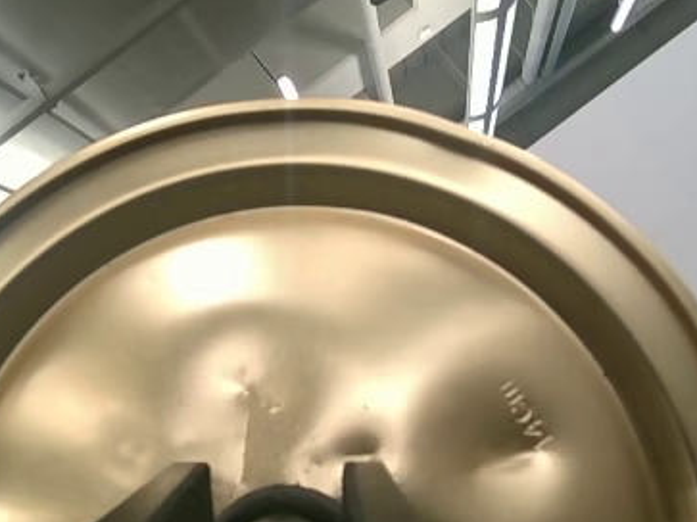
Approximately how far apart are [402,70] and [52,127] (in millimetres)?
1103

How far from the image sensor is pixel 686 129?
0.34m

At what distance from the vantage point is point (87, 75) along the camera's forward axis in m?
1.21

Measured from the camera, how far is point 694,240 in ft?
1.06

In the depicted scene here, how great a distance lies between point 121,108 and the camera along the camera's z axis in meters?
1.30

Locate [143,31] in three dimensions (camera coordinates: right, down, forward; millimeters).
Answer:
(-325, -361, 1210)

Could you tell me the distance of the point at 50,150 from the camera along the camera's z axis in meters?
1.29

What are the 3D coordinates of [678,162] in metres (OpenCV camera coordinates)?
(0.148, -0.044, 0.335)

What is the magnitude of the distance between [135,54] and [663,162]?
3.474 feet

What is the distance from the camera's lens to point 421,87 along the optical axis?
208.0 cm

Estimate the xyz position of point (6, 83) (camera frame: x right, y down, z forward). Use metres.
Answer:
(-0.519, -0.268, 1.155)

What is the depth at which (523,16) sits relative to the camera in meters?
1.89

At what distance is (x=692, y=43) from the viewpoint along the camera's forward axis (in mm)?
354

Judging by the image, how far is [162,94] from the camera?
133.6 cm

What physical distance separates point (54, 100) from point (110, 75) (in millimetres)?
97
